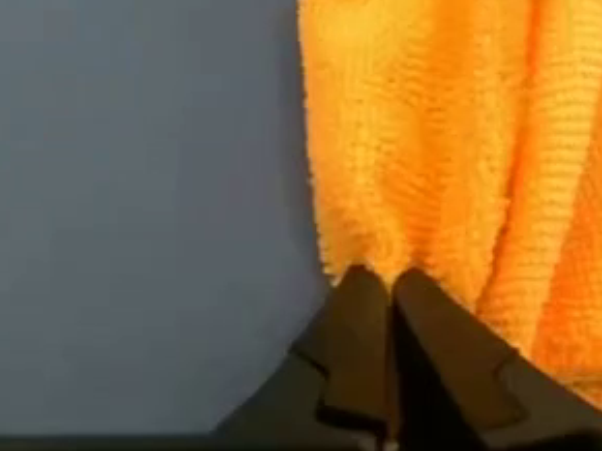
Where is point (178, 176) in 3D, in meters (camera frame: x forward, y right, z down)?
(0.126, -0.023, -0.009)

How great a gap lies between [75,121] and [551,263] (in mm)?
90

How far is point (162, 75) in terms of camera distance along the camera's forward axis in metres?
0.132

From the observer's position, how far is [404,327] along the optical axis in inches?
3.31

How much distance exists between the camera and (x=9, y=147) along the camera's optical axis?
0.408 feet

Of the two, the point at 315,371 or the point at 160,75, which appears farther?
the point at 160,75

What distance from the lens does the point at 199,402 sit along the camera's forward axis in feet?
0.363

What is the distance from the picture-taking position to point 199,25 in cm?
13.7

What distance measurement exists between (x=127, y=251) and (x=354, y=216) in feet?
0.134

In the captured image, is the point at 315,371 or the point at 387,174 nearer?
the point at 315,371

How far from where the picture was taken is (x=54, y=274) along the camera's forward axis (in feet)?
0.382

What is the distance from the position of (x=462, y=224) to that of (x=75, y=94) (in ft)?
0.254

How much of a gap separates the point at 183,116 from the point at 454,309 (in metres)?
0.068

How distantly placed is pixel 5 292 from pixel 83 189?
2.2cm

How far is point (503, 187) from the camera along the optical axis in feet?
0.376

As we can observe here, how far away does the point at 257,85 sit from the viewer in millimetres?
132

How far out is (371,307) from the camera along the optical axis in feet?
0.291

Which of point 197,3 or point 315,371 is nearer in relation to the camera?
point 315,371

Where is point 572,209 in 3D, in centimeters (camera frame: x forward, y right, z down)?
(11.8, 4.8, -0.3)

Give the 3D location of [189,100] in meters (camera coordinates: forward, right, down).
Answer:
(0.131, -0.022, -0.025)

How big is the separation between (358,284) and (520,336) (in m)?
0.030
